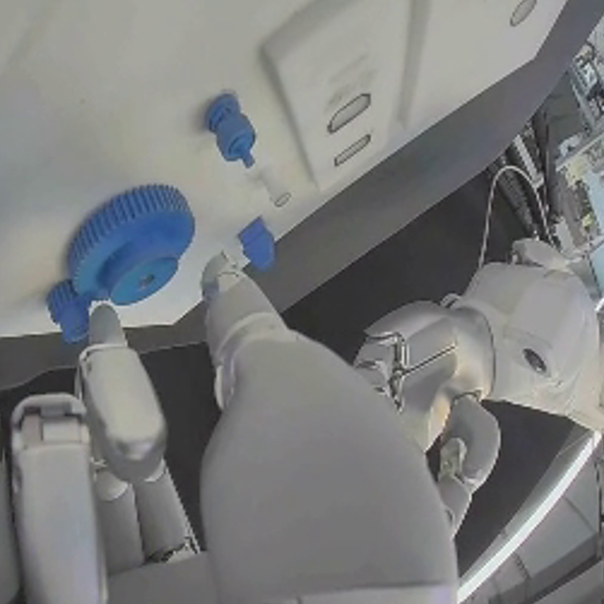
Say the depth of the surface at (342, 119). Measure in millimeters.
153 millimetres
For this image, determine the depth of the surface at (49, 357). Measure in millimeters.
182 millimetres
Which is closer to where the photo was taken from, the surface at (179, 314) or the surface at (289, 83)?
the surface at (289, 83)
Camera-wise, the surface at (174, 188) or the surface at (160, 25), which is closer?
the surface at (160, 25)
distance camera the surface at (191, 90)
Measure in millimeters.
96 millimetres
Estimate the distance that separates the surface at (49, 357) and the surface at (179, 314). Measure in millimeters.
127 millimetres
